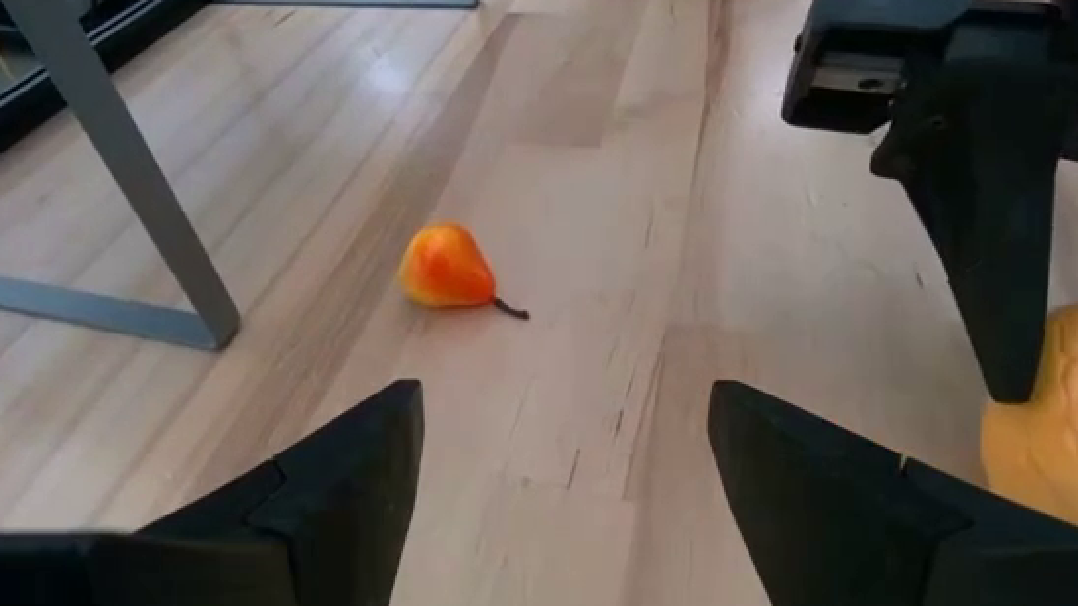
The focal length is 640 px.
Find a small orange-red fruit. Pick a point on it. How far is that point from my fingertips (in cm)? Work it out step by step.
Where the fingertips would meet: at (572, 415), depth ≈ 11.0 cm
Small orange-red fruit: at (451, 268), depth ≈ 23.3 cm
Forward = object depth − fingertip depth = 23.3 − 11.0 = 12.3 cm
Right of the fingertips ≈ -3.3 cm
Down from the fingertips ≈ -3.2 cm
Straight-line distance = √(forward² + right² + down²) = √(12.3² + (-3.3)² + (-3.2)²) = 13.1 cm
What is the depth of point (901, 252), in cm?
24.6
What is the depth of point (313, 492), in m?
0.067
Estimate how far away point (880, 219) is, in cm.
26.0
